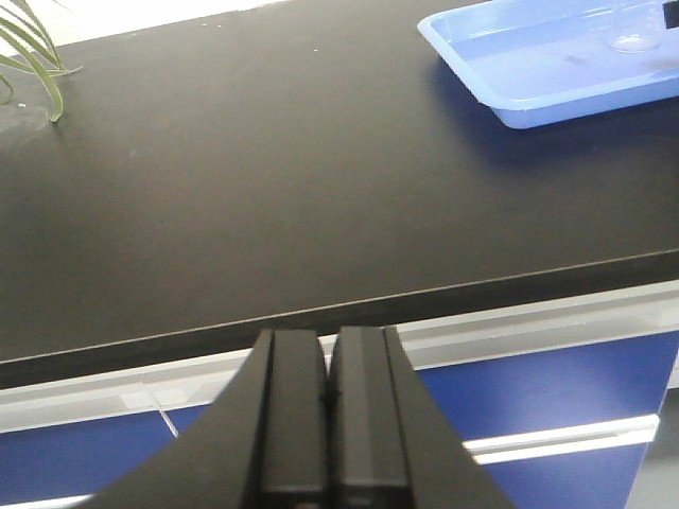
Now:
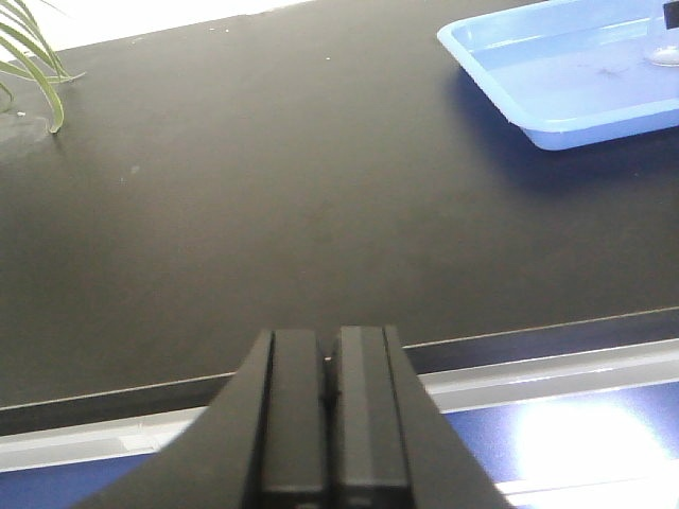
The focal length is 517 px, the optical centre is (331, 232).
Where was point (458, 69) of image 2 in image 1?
[436, 58]
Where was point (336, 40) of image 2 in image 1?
[324, 34]
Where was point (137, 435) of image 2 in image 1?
[137, 393]
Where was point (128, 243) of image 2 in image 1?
[128, 217]
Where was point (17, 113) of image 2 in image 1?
[18, 105]
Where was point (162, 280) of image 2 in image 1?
[160, 248]
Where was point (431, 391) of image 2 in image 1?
[408, 347]
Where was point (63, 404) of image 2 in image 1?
[71, 355]
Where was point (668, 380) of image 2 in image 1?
[625, 335]
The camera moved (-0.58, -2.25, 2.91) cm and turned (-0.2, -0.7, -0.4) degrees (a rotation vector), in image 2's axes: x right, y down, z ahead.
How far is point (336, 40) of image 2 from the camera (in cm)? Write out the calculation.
Match in image 1: (324, 34)
Lens distortion: small
Corrected for the turn = (324, 34) rotated by (0.2, 0.7, 0.4) degrees = (332, 32)
Shift in y = 32 − 40 = -8 px, too small to triangulate
Estimated depth ≈ 65.2 cm
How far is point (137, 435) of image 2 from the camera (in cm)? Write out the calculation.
Match in image 1: (137, 393)
Lens distortion: small
Corrected for the turn = (137, 393) rotated by (0.2, 0.7, 0.4) degrees = (143, 389)
Shift in y = 389 − 435 = -46 px
Pixels from centre = 389 − 232 = 157 px
Depth = (focal length × move down − pixels from centre × move ahead) ÷ shift = (517 × (-2.25) − 157 × 2.91) ÷ (-46) = (-1163.25 − 456.87) ÷ (-46) = -1620.12 ÷ (-46) = 35.2 cm
